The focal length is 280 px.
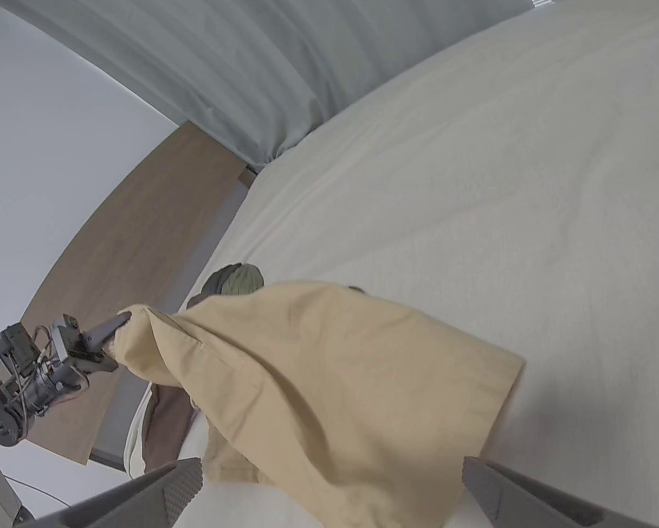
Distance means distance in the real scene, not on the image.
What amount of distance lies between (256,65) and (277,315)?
1242 millimetres

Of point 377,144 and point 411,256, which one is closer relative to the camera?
point 411,256

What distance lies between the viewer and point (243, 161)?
1439mm

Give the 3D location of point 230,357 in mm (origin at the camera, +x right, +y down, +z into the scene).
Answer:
(-101, 91, 264)

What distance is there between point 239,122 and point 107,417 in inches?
53.16

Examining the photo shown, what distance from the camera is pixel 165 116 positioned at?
1293mm

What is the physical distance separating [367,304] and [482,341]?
9.2 cm

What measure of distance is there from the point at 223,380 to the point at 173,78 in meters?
1.498

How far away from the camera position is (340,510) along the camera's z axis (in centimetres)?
13.7

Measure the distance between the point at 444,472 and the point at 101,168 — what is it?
4.808ft

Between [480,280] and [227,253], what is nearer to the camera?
[480,280]

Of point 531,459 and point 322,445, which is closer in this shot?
point 531,459

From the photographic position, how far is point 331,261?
42.9 cm

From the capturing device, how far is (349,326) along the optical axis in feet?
0.720

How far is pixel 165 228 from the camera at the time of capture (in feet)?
3.451

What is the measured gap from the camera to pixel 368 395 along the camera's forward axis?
183 mm

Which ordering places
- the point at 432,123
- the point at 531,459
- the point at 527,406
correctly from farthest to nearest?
the point at 432,123
the point at 527,406
the point at 531,459

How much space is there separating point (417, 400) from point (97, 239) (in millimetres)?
1151

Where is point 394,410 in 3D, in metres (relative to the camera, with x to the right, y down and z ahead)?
(0.044, 0.096, 0.167)

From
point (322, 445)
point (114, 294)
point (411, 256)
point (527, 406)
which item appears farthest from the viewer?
point (114, 294)

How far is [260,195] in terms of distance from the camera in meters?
1.099

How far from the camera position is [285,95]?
3.832 ft

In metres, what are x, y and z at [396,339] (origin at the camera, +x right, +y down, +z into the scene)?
(0.049, 0.054, 0.196)
